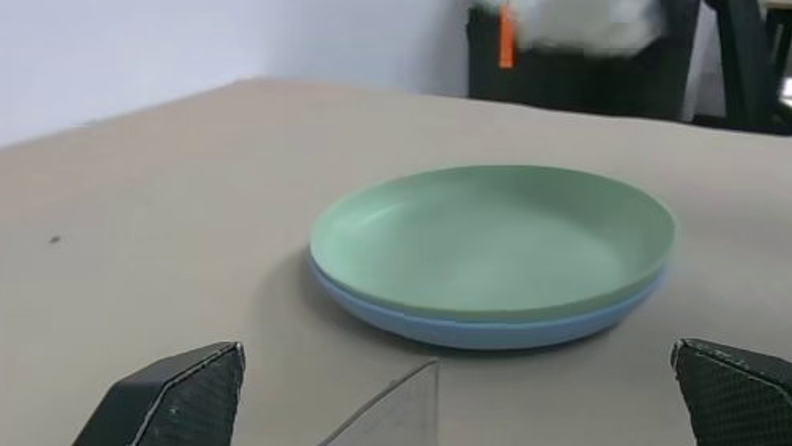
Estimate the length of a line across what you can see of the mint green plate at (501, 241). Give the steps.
Actual size ~ 18.7 cm
Edges: (311, 238), (672, 245)
Size in pixels = sqrt((672 - 311)**2 + (245 - 238)**2) = 361 px
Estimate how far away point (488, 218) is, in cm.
40.6
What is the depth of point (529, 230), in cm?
39.2
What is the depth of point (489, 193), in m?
0.42
